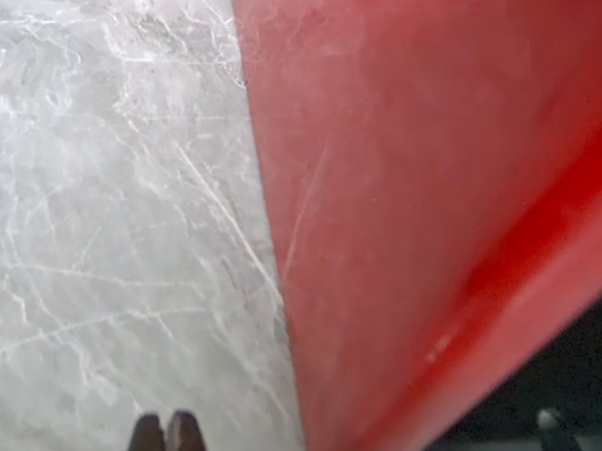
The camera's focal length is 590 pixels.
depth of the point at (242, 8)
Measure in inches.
Approximately 8.1 inches
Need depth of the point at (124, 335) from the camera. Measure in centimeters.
Approximately 15.9 centimeters
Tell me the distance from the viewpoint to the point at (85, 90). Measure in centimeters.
Approximately 19.9 centimeters
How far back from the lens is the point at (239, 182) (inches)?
Approximately 7.3 inches
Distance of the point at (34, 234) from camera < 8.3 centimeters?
No
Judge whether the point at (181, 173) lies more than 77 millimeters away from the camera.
Yes
